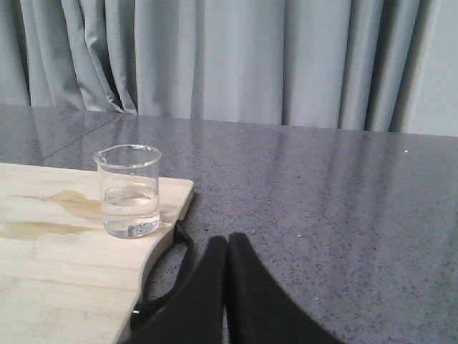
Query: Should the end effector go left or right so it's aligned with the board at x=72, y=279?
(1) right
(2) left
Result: (2)
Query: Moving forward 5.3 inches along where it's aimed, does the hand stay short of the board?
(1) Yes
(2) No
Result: (2)
